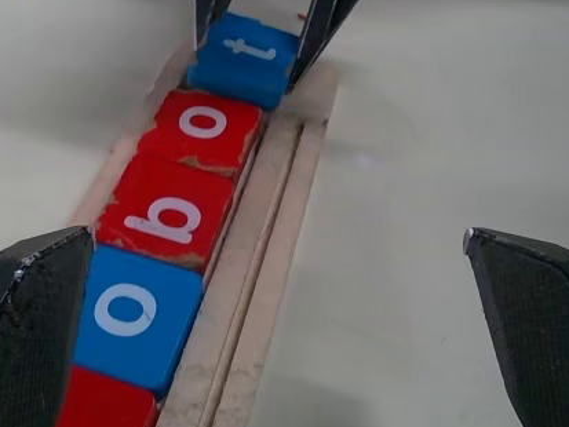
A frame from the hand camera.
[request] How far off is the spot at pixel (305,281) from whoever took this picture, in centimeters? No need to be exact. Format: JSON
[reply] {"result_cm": 15}
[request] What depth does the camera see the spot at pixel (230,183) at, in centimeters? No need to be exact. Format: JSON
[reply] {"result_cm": 15}
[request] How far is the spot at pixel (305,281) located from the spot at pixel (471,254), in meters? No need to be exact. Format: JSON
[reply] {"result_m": 0.05}
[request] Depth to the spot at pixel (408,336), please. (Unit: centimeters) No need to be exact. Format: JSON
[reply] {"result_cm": 14}
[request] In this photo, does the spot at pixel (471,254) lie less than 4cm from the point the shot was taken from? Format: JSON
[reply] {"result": false}
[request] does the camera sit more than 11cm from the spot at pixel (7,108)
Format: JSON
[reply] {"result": true}
